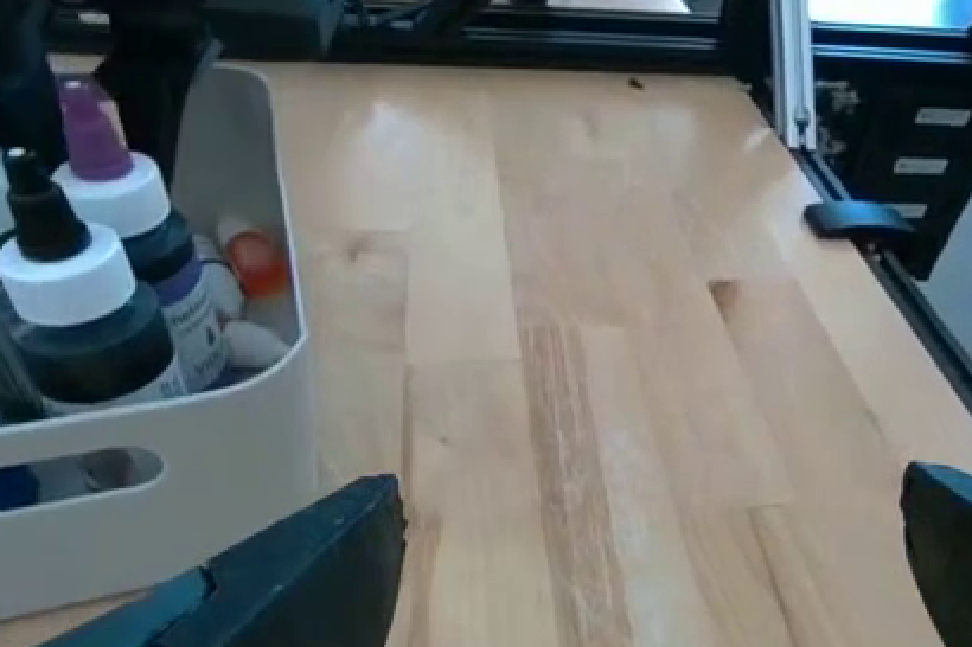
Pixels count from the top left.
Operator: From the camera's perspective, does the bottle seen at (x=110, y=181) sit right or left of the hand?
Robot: left
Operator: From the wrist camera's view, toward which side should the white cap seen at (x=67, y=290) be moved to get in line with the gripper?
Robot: right
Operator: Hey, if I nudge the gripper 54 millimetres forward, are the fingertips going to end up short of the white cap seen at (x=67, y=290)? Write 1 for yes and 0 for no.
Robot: 1
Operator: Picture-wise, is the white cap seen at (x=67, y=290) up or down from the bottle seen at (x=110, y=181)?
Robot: down
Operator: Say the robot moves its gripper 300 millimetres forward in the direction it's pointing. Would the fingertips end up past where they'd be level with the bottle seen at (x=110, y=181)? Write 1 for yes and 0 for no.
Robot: 1
